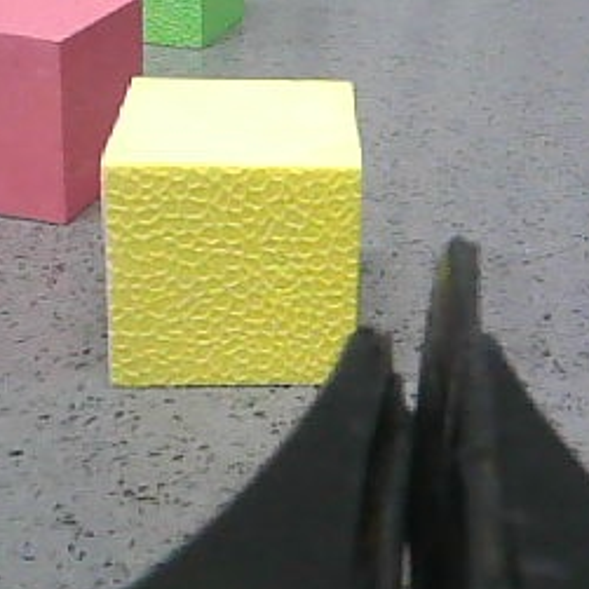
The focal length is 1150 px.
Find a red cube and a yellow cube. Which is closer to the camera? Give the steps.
Red cube: at (5, 69), depth ≈ 34.5 cm
Yellow cube: at (231, 174), depth ≈ 26.4 cm
Compare the depths: 26.4 < 34.5
Closer: yellow cube
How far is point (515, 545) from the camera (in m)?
0.077
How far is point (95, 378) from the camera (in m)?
0.286
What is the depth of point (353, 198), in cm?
27.0
